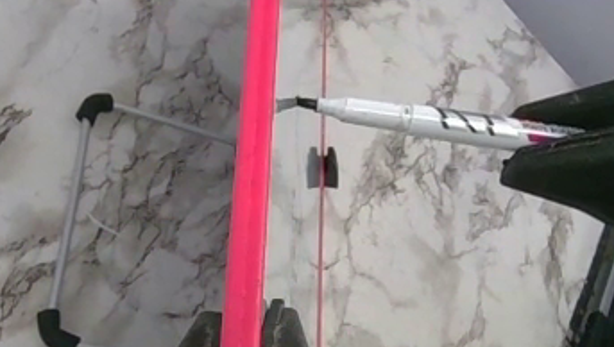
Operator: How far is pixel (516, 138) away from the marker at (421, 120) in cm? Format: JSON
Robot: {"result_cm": 3.1}
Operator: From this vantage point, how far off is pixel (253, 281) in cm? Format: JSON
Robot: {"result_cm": 12.3}
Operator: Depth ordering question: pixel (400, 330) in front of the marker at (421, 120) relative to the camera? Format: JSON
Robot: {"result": false}
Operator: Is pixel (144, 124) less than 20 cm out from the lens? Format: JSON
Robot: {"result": false}
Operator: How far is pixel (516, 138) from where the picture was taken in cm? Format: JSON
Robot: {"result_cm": 24.6}
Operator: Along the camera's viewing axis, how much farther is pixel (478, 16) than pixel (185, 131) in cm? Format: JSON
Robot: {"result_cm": 31.8}
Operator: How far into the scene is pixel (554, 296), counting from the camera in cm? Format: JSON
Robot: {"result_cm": 63.7}
